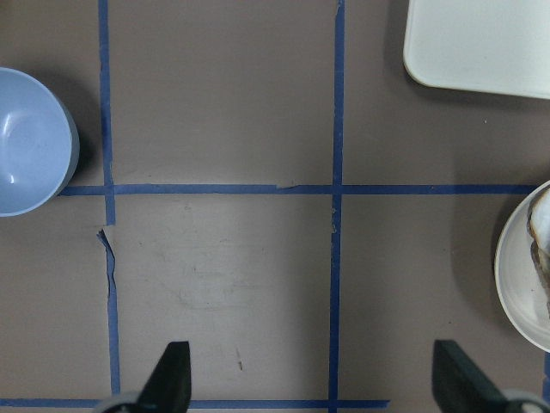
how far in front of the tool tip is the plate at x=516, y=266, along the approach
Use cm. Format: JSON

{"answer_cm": 26.2}

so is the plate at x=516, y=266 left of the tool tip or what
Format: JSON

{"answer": false}

